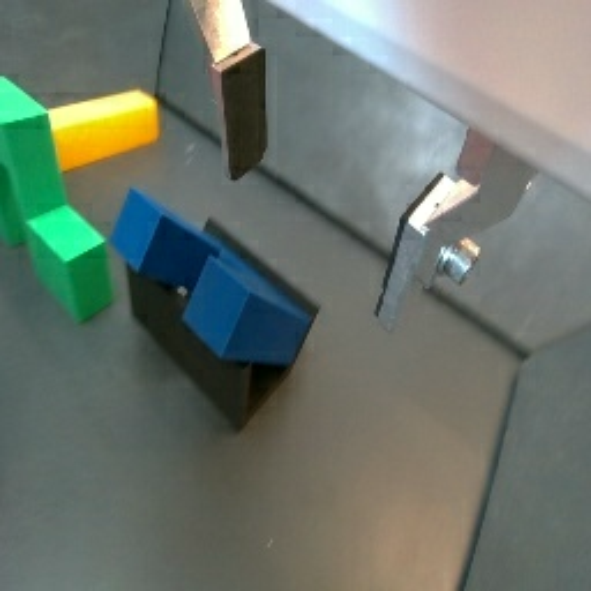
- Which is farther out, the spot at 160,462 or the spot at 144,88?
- the spot at 144,88
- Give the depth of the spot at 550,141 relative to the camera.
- 2.4 inches
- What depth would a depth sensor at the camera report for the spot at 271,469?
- 9.1 inches
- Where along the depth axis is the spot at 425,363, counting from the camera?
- 12.4 inches
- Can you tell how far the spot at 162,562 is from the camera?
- 7.5 inches
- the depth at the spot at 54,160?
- 10.4 inches
